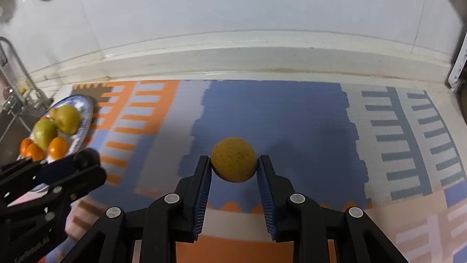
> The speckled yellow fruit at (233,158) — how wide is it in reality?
Approx. 2.7 cm
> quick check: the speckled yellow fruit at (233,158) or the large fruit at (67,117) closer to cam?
The speckled yellow fruit
